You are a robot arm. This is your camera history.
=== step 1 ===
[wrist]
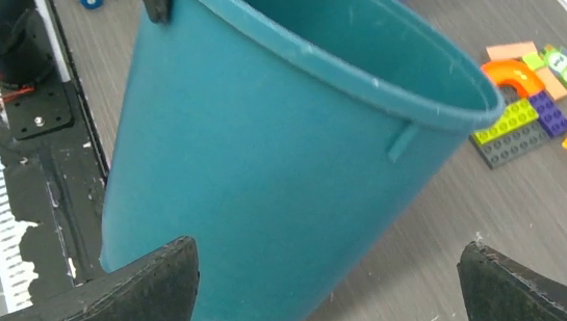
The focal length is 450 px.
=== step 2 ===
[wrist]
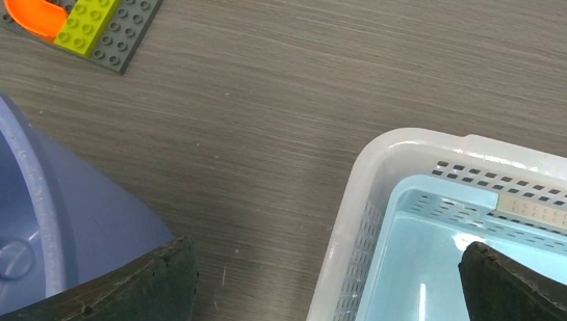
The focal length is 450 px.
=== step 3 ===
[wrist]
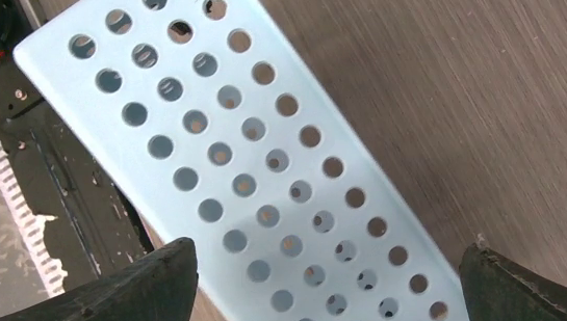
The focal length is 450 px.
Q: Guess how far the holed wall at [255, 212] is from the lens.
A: approx. 16.6 cm
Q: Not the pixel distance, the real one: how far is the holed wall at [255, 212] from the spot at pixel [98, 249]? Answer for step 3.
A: approx. 36.9 cm
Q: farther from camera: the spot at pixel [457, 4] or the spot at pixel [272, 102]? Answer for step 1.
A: the spot at pixel [457, 4]
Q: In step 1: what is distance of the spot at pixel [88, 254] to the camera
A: approx. 51.6 cm
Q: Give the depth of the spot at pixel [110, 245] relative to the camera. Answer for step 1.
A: approx. 33.7 cm
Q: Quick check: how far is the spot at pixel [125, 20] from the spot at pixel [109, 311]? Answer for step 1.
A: approx. 64.9 cm
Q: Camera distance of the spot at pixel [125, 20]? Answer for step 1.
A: approx. 67.4 cm
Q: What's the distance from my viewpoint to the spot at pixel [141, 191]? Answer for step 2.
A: approx. 43.1 cm
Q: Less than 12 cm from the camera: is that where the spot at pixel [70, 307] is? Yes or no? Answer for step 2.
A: yes
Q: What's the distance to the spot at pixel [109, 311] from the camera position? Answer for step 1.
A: approx. 9.4 cm
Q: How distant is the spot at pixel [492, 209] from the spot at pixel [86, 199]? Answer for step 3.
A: approx. 39.8 cm
